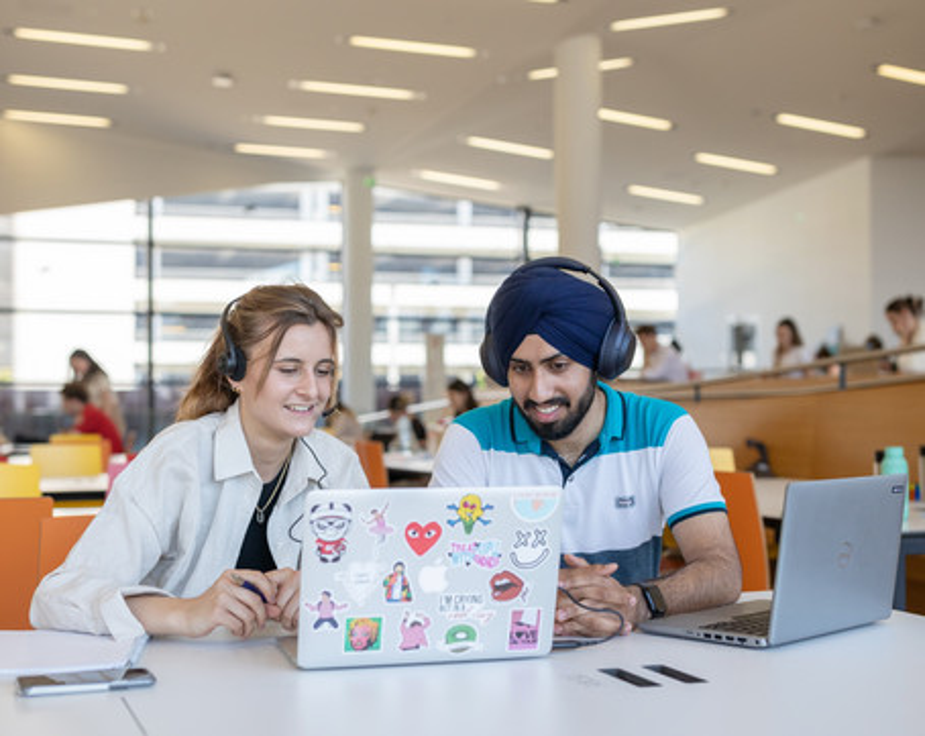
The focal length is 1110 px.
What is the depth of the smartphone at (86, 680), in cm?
132.9
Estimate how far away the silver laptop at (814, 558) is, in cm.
158.3
